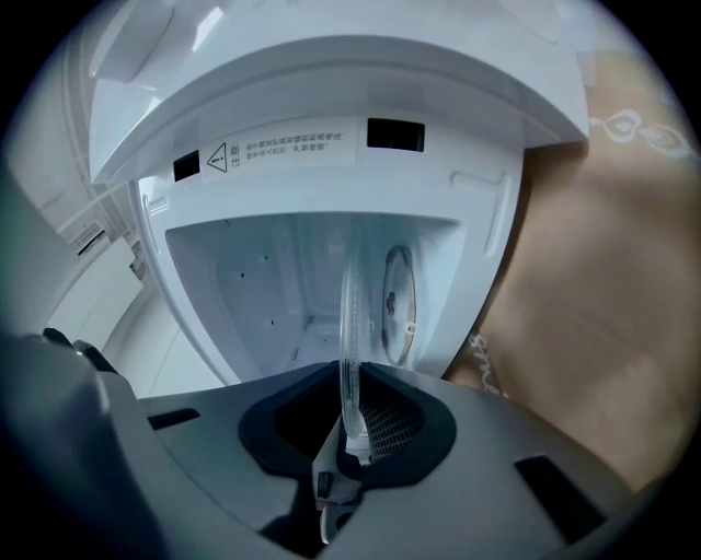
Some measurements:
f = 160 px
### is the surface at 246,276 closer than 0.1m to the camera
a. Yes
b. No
b

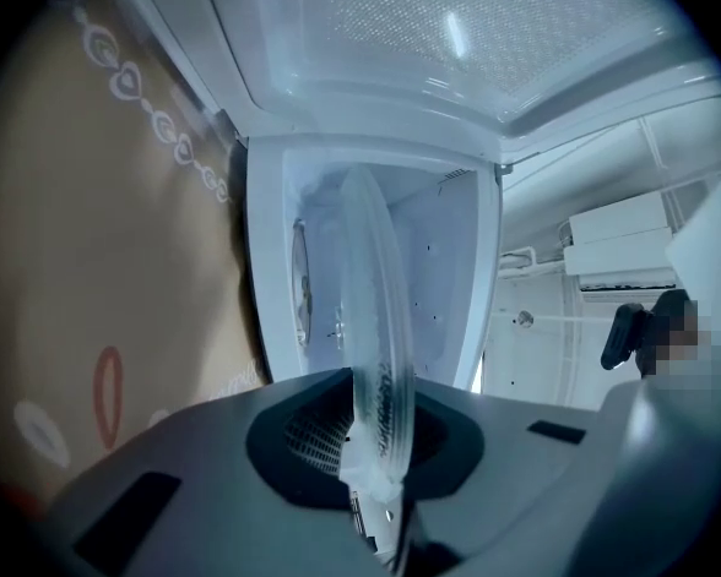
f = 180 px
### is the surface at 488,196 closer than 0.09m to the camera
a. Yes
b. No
b

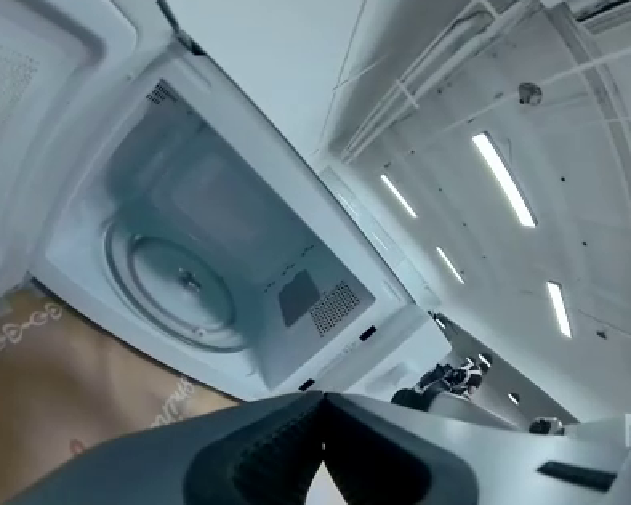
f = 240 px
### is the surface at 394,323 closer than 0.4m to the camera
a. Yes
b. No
a

